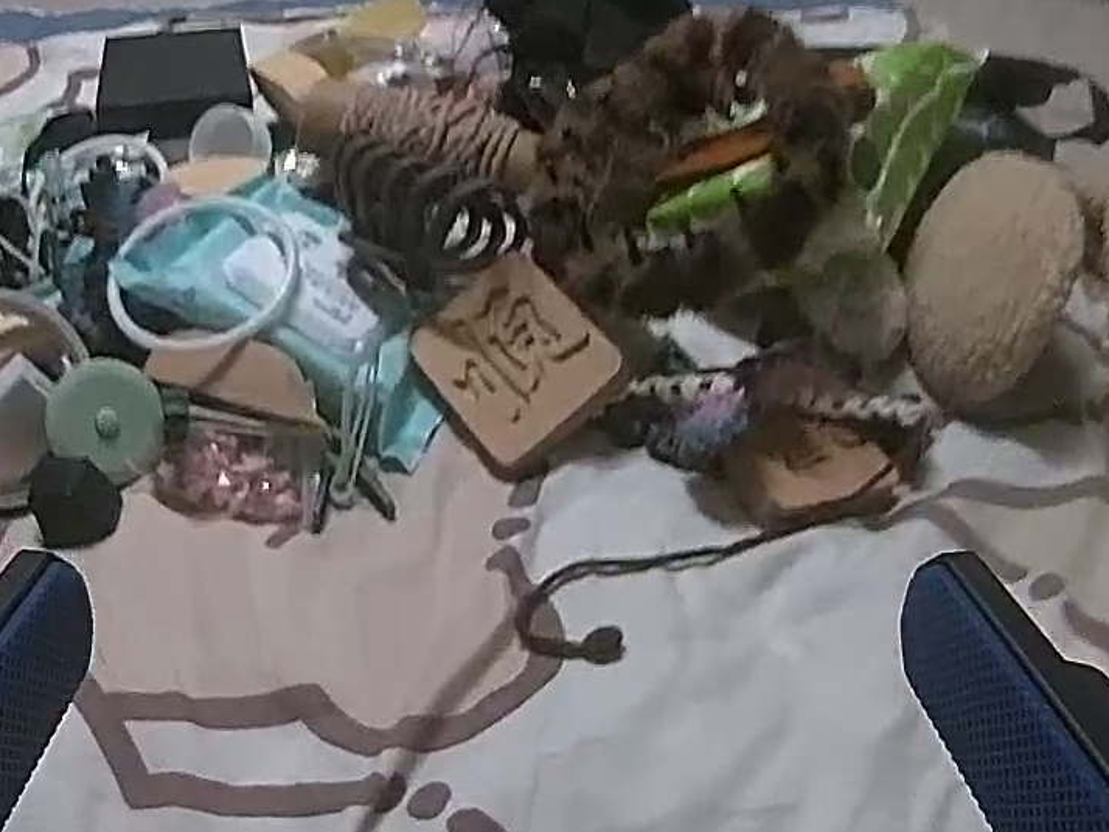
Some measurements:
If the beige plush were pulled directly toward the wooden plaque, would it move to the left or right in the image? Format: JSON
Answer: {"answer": "left"}
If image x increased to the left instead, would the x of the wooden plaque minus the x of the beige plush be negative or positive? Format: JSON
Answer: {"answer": "positive"}
